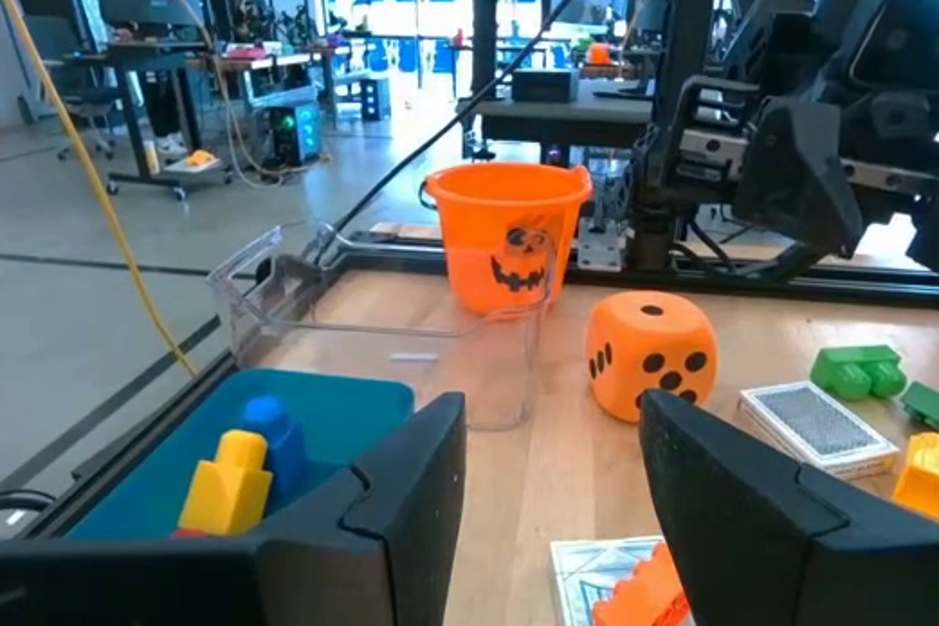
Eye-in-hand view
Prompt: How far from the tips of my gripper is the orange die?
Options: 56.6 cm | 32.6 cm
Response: 32.6 cm

